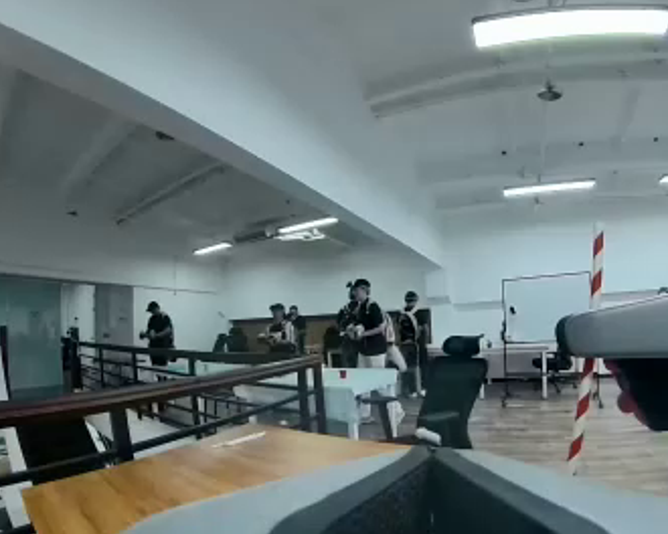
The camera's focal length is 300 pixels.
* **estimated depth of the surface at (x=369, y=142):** 3.13 meters
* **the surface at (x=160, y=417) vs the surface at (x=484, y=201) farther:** the surface at (x=484, y=201)
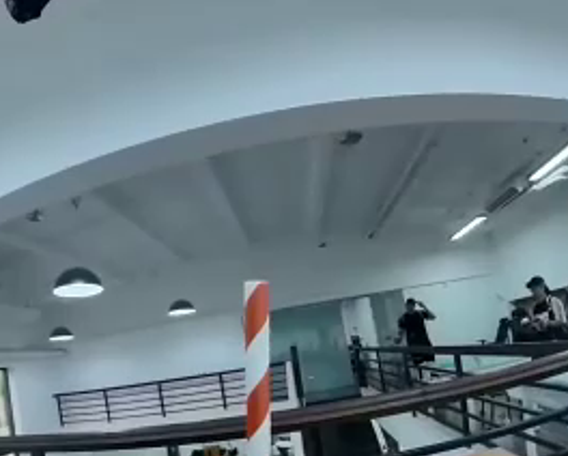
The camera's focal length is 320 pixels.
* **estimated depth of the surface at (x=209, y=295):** 6.89 meters
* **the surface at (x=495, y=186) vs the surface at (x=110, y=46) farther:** the surface at (x=495, y=186)
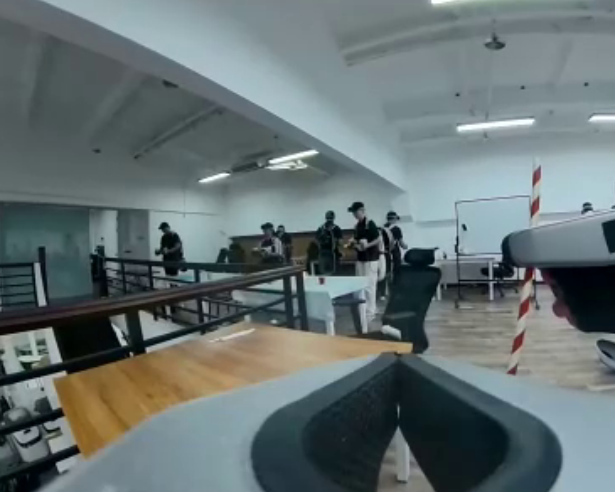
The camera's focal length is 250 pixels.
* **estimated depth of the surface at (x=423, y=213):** 4.98 meters
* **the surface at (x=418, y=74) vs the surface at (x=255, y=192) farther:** the surface at (x=255, y=192)
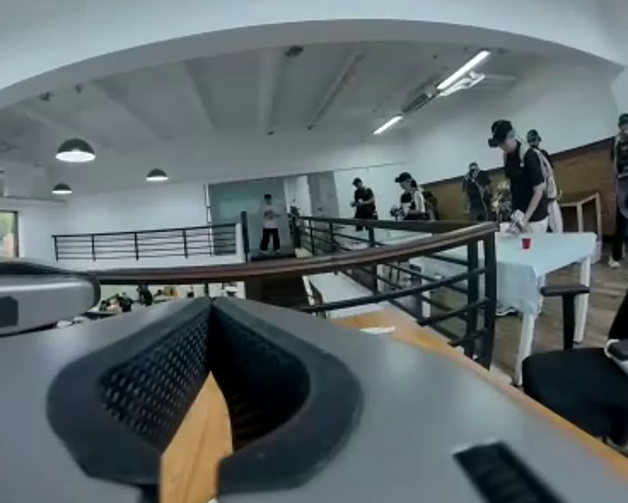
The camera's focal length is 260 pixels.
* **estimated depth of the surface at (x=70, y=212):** 5.32 meters
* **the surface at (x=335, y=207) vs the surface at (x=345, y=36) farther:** the surface at (x=335, y=207)
